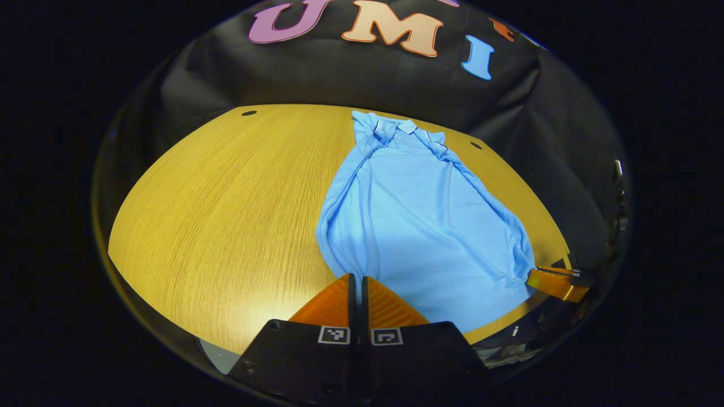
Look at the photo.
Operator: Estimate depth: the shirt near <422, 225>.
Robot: ~21.7cm
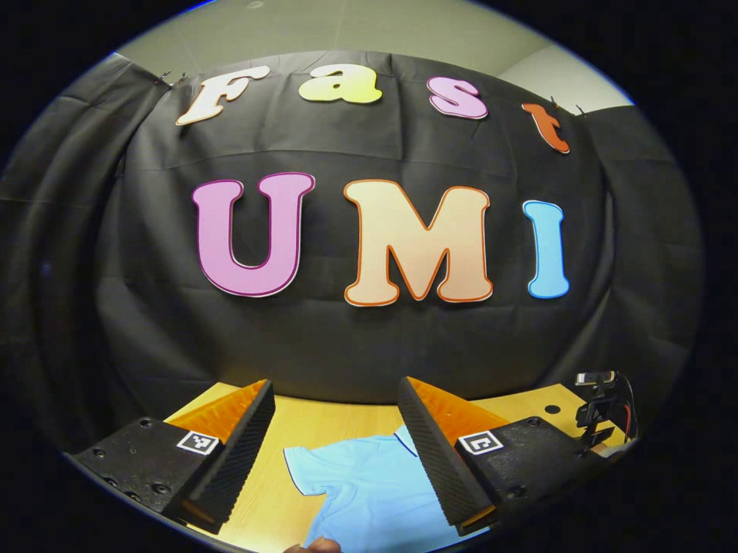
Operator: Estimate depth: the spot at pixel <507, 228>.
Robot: ~51.3cm
